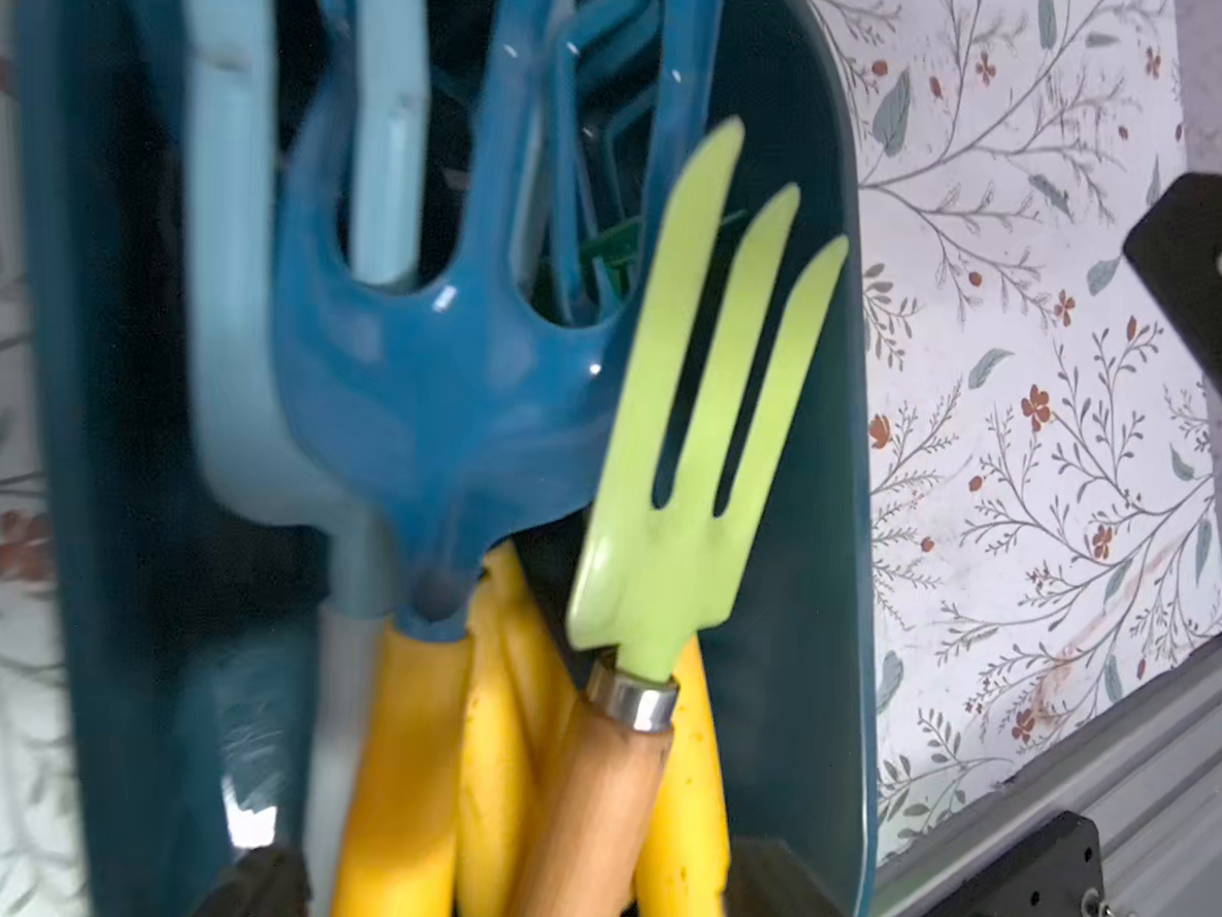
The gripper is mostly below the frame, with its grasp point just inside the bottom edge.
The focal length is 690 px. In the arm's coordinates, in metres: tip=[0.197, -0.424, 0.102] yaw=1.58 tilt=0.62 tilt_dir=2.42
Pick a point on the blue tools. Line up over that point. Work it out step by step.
Blue tools: at (449, 392)
Where the gripper would land: (453, 783)
Error right in the image ≈ -0.001 m
Error up in the image ≈ 0.066 m
Image right, in the arm's axes = (cos(yaw), sin(yaw)) = (cos(1.58), sin(1.58)) = (-0.009, 1.000)
Image up, in the arm's axes = (-sin(yaw), cos(yaw)) = (-1.000, -0.009)
Move = error right * image right + error up * image up = -0.001 * (-0.009, 1.000) + 0.066 * (-1.000, -0.009) = (-0.066, -0.002) m
New position = tip + move = (0.197, -0.424) + (-0.066, -0.002) = (0.131, -0.426) m
Length of the move = sqrt((-0.066)^2 + (-0.002)^2) = 0.066 m
Already lined up (within 0.02 m)? 0.066 >= 0.02, so no
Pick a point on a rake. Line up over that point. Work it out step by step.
Rake: at (646, 574)
Where the gripper would land: (453, 783)
Error right in the image ≈ 0.039 m
Error up in the image ≈ 0.034 m
Image right, in the arm's axes = (cos(yaw), sin(yaw)) = (cos(1.58), sin(1.58)) = (-0.009, 1.000)
Image up, in the arm's axes = (-sin(yaw), cos(yaw)) = (-1.000, -0.009)
Move = error right * image right + error up * image up = 0.039 * (-0.009, 1.000) + 0.034 * (-1.000, -0.009) = (-0.034, 0.039) m
New position = tip + move = (0.197, -0.424) + (-0.034, 0.039) = (0.163, -0.385) m
Length of the move = sqrt((-0.034)^2 + 0.039^2) = 0.052 m
Already lined up (within 0.02 m)? 0.052 >= 0.02, so no
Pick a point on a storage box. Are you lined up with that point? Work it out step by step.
Storage box: at (823, 574)
Where the gripper would land: (453, 783)
Error right in the image ≈ 0.100 m
Error up in the image ≈ 0.029 m
Image right, in the arm's axes = (cos(yaw), sin(yaw)) = (cos(1.58), sin(1.58)) = (-0.009, 1.000)
Image up, in the arm's axes = (-sin(yaw), cos(yaw)) = (-1.000, -0.009)
Move = error right * image right + error up * image up = 0.100 * (-0.009, 1.000) + 0.029 * (-1.000, -0.009) = (-0.030, 0.100) m
New position = tip + move = (0.197, -0.424) + (-0.030, 0.100) = (0.167, -0.324) m
Length of the move = sqrt((-0.030)^2 + 0.100^2) = 0.104 m
Lined up (within 0.02 m)? 0.104 >= 0.02, so no
